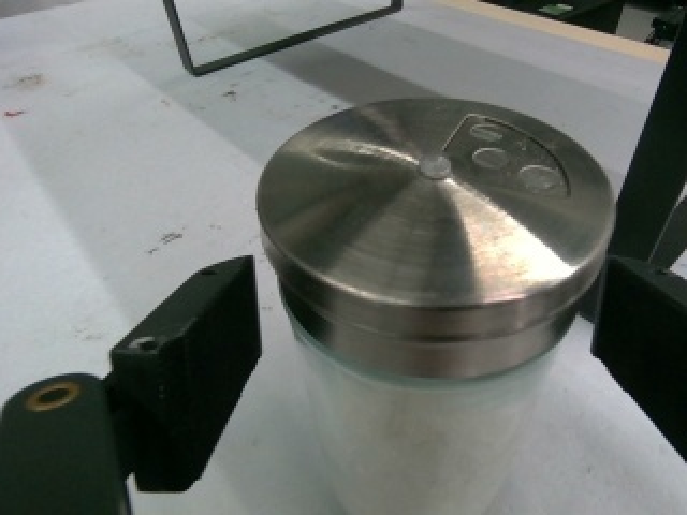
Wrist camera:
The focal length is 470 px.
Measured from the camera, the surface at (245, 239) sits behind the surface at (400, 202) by 15.1 centimeters.
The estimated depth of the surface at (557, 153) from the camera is 6.5 centimeters.
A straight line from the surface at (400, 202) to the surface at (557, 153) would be 2.5 centimeters long.
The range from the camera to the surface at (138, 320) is 18.4 centimeters.
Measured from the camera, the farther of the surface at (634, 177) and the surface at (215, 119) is the surface at (215, 119).
